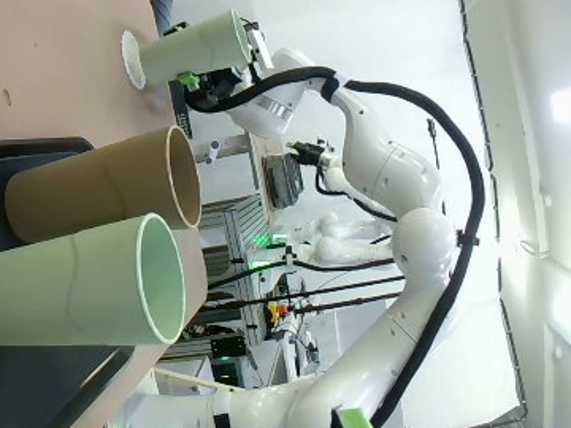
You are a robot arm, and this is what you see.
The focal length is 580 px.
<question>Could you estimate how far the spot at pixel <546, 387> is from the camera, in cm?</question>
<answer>Around 404.3 centimeters.</answer>
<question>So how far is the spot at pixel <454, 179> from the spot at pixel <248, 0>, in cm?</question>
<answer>Roughly 159.4 centimeters in a straight line.</answer>
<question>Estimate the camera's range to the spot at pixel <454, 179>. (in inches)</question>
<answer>The depth is 132.8 inches.</answer>
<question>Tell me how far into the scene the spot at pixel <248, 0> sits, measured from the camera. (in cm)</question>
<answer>The depth is 313.7 centimeters.</answer>
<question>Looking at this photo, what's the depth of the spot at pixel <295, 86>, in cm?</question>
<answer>102.8 centimeters.</answer>
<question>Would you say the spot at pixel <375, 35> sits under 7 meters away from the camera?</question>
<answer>yes</answer>
